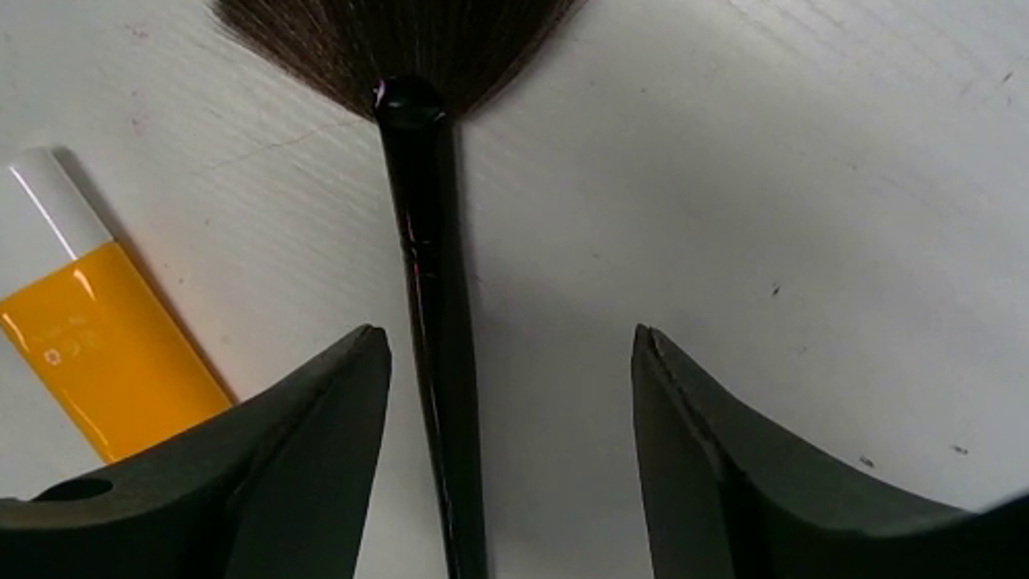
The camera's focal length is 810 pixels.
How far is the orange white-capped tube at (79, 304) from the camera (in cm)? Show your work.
Real size ~ 3.4 cm
Edges: (18, 349), (134, 266)
Size in the image = sqrt((134 - 18)**2 + (349 - 266)**2) = 143 px
Depth = focal length * real size / size in the image = 810 * 3.4 / 143 = 19.3 cm
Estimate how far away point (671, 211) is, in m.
0.184
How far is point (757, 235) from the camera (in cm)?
18.4
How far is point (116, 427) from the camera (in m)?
0.199
